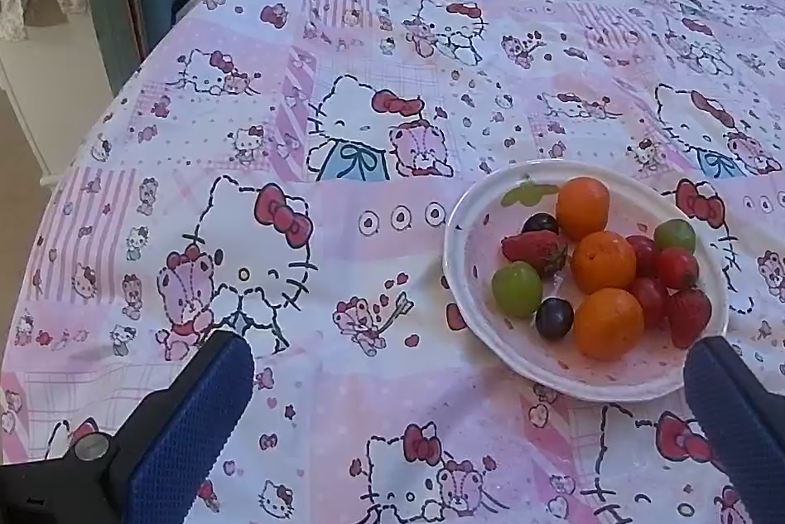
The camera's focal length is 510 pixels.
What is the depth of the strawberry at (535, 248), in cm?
33.1
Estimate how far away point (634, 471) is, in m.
0.244
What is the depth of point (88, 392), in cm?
20.3
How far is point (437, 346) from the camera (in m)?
0.278
